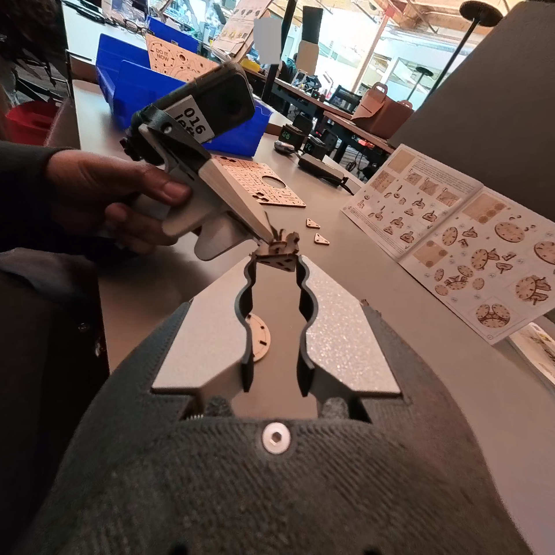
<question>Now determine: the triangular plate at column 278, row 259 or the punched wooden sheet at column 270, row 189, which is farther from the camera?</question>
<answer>punched wooden sheet</answer>
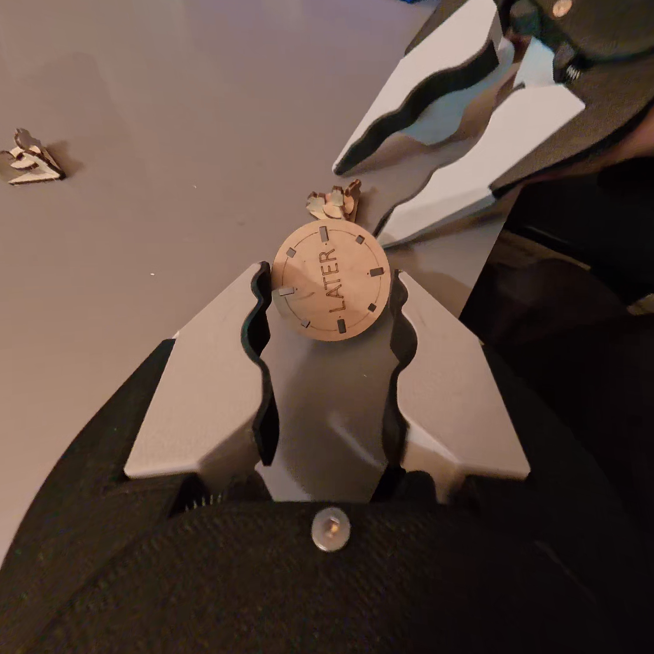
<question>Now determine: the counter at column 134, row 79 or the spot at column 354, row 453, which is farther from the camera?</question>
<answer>counter at column 134, row 79</answer>
